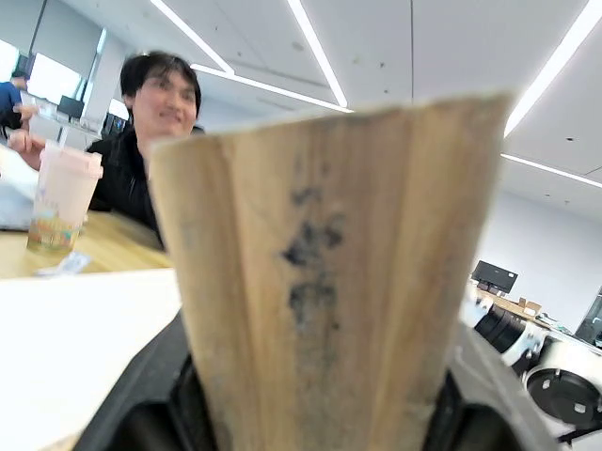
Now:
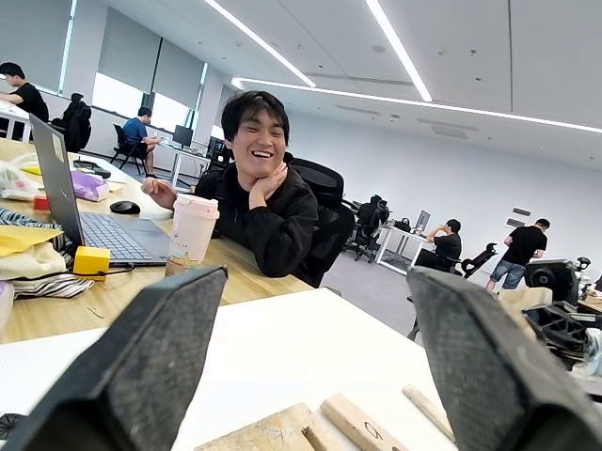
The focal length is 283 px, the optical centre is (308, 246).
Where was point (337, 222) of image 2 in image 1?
hidden
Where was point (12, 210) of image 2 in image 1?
out of view
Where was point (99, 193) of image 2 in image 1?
out of view
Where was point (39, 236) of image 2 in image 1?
out of view
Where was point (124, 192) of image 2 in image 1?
out of view
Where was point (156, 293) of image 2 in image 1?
on the gripper
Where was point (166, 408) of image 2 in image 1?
on the gripper
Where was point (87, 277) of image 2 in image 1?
out of view
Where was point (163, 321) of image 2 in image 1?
out of view
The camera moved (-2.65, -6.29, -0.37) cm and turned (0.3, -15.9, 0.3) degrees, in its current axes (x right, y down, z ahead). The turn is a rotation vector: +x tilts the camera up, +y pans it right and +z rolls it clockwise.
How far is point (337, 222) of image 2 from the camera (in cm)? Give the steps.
Same point in image 1: hidden, so can't triangulate
Depth ≈ 112.4 cm
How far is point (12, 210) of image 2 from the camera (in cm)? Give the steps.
Same point in image 1: out of view, so can't triangulate
Depth ≈ 61.9 cm
